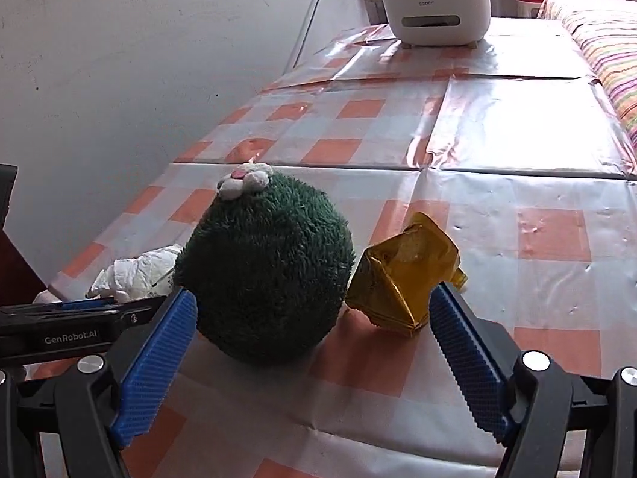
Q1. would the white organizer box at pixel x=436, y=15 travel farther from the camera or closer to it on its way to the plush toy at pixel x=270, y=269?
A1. closer

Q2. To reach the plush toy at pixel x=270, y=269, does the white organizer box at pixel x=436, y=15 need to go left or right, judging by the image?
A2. left

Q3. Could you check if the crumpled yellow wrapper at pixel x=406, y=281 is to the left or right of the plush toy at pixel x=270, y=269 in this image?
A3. right

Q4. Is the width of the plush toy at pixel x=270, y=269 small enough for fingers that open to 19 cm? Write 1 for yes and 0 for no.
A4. 1

